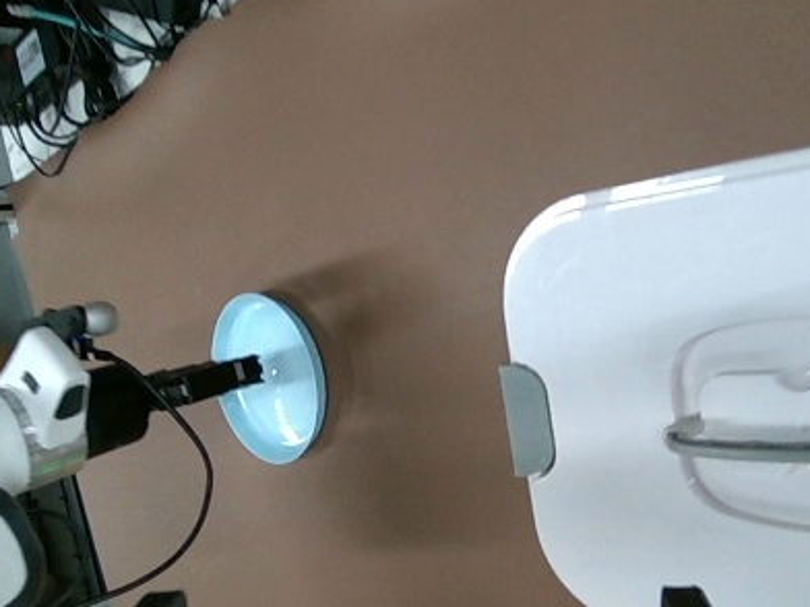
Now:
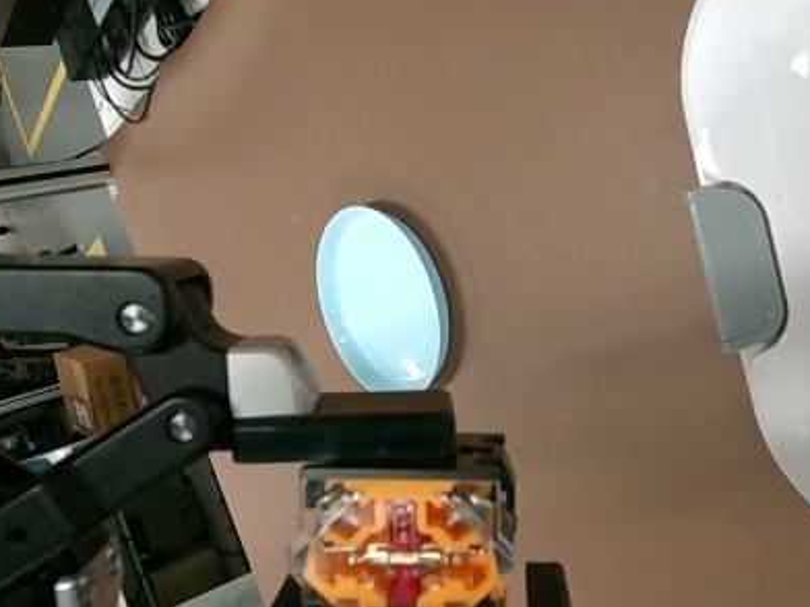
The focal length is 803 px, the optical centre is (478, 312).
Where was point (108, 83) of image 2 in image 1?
[24, 132]
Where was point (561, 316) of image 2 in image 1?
[417, 411]
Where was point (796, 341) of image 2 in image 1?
[560, 475]
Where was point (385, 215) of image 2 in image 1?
[280, 306]
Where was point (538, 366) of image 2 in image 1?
[396, 447]
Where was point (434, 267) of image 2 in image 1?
[318, 356]
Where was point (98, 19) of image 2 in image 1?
[25, 80]
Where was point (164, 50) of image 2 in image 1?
[87, 119]
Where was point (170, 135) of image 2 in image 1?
[82, 193]
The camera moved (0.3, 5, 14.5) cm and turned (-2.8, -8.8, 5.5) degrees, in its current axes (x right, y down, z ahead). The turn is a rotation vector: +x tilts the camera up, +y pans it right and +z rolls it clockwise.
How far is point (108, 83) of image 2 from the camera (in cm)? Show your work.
Same point in image 1: (24, 132)
Lens distortion: small
Without the rotation = (24, 132) rotated by (2.8, 8.8, -5.5) degrees = (155, 141)
Parallax in y = 141 − 83 = 58 px
Pixels from centre = 141 − 312 = -171 px
Depth = (focal length × move down − pixels from centre × move ahead) ÷ parallax = (803 × 5 − (-171) × 14.5) ÷ 58 = (4015 − (-2479.5)) ÷ 58 = 6494.5 ÷ 58 = 112.0 cm
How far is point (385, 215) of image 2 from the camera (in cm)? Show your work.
Same point in image 1: (280, 306)
Lens distortion: small
Without the rotation = (280, 306) rotated by (2.8, 8.8, -5.5) degrees = (405, 280)
Parallax in y = 280 − 215 = 65 px
Pixels from centre = 280 − 312 = -32 px
Depth = (focal length × move down − pixels from centre × move ahead) ÷ parallax = (803 × 5 − (-32) × 14.5) ÷ 65 = (4015 − (-464)) ÷ 65 = 4479 ÷ 65 = 68.9 cm
